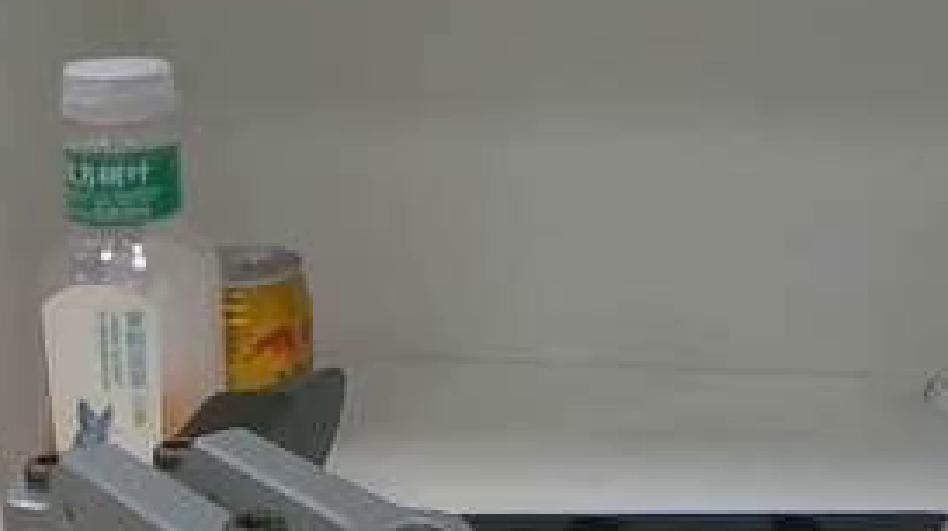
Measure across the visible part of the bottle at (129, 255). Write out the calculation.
Real size ≈ 5.5 cm
Opposite edges: (57, 255), (210, 255)
Apparent size = 210 - 57 = 153 px
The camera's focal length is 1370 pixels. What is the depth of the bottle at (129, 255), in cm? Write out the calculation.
Distance from the camera = focal length · real size / apparent size = 1370 · 5.5 / 153 = 49.2 cm
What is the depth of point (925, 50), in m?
0.713
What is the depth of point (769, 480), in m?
0.632
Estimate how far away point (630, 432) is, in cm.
67.7
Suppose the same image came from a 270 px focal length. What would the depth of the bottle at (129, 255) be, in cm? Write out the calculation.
Distance from the camera = focal length · real size / apparent size = 270 · 5.5 / 153 = 9.7 cm
